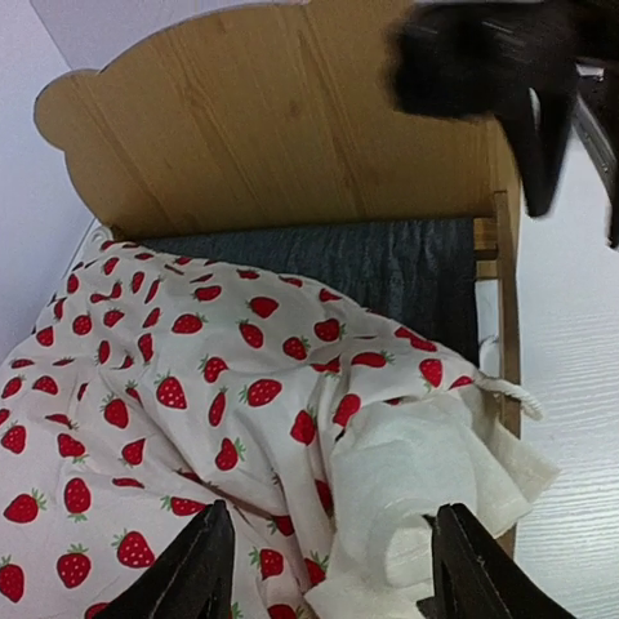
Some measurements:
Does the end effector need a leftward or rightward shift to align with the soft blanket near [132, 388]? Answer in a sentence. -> Aligning the TCP with the soft blanket near [132, 388] requires a shift to the left.
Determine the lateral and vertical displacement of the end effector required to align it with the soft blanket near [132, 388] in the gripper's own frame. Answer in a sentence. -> To center the soft blanket near [132, 388] on the tool axis, the gripper moves 11.6 centimeters left and 5.4 centimeters down.
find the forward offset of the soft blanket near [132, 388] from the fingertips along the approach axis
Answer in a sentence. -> Measured along the approach axis, the fingertips are short of the soft blanket near [132, 388] by 12.2 centimeters.
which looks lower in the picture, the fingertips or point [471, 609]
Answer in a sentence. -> In the picture, point [471, 609] appears lower than the fingertips.
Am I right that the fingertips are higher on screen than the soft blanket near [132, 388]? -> No.
